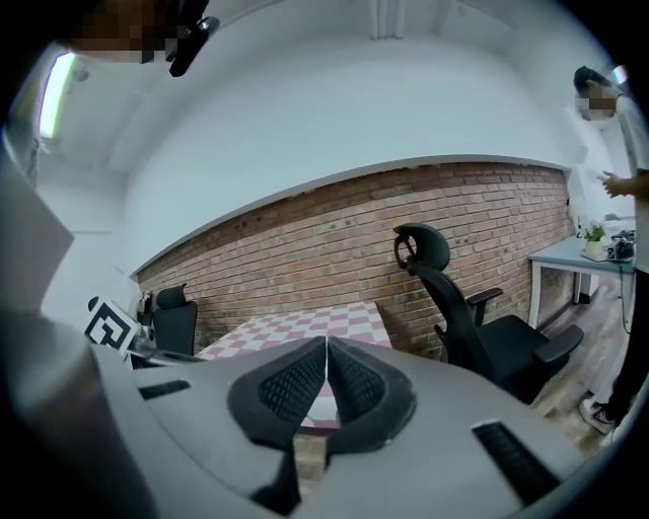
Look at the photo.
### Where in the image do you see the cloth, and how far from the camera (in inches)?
(334, 325), 24.5 in

